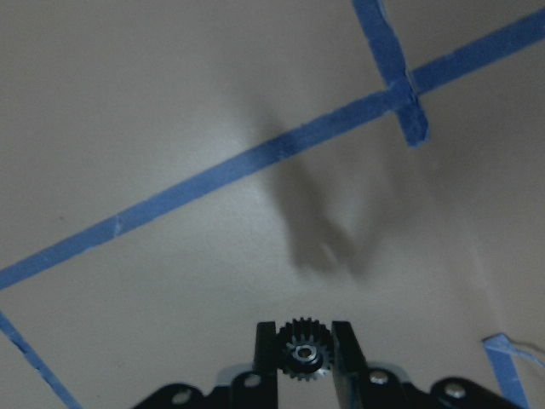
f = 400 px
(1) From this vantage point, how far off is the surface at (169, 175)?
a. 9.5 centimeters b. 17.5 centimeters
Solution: b. 17.5 centimeters
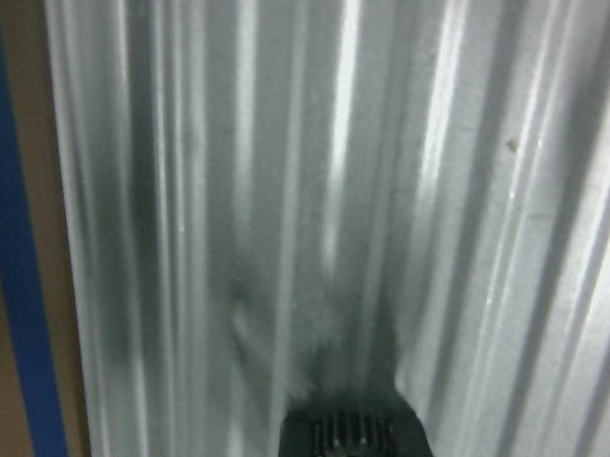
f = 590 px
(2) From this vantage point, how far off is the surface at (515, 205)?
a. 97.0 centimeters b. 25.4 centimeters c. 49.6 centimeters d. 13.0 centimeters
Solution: d. 13.0 centimeters
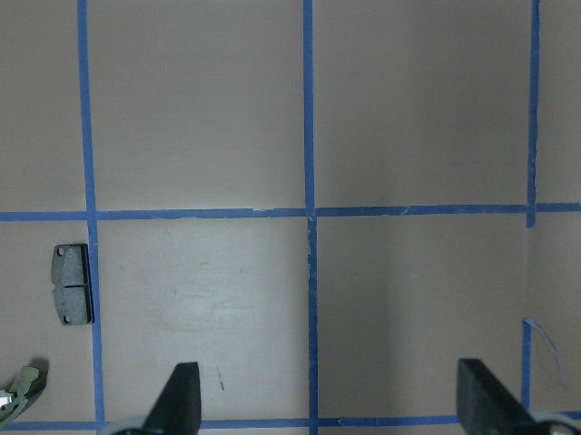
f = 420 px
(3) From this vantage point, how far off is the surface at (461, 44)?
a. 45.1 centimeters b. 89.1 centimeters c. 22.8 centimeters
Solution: a. 45.1 centimeters
